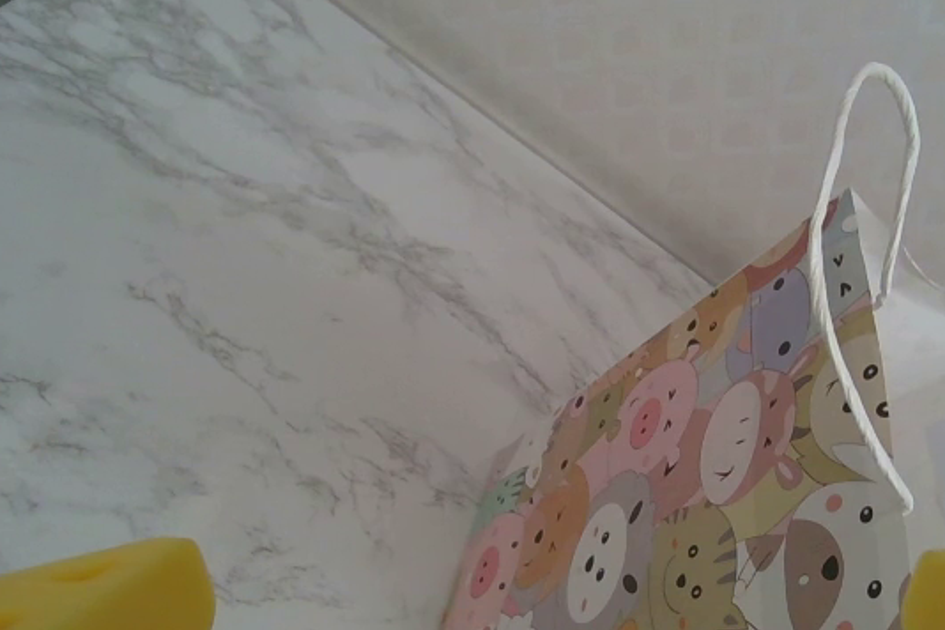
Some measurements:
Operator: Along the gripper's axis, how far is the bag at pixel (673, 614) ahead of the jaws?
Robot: approximately 8.9 centimetres
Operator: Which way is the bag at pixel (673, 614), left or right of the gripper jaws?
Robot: right
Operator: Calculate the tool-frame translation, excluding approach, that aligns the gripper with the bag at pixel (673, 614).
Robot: right: 3.7 centimetres, then down: 10.8 centimetres
